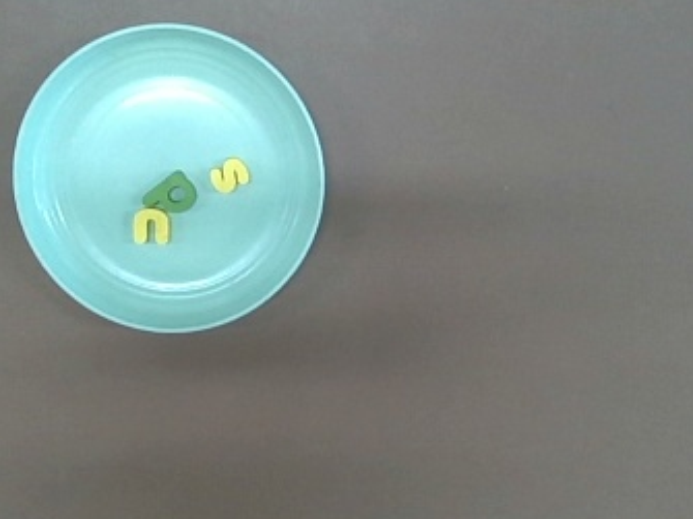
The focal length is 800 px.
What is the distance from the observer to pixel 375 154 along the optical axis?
1.778ft

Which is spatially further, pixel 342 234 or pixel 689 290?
pixel 689 290

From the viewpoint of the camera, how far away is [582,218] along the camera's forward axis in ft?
1.870

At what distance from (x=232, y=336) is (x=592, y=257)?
0.843 ft

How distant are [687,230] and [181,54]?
1.203 feet

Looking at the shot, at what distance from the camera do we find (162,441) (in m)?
0.568

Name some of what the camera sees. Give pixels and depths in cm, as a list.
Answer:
- green plate (73, 110): 50.2 cm

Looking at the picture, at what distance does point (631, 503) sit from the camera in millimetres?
624

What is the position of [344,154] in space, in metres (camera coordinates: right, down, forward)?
(-0.003, -0.070, 0.539)

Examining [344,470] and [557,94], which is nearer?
[557,94]

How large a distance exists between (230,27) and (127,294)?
188 millimetres

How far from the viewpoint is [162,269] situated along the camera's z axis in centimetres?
53.7

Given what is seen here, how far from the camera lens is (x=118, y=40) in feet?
1.597

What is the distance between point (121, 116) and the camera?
1.677 ft

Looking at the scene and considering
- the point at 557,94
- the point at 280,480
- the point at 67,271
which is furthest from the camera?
the point at 280,480

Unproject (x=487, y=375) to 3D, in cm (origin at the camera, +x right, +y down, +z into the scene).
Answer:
(9.9, 8.3, 58.7)

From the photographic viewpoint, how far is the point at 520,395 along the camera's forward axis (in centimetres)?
59.4

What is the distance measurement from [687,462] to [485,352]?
0.598ft
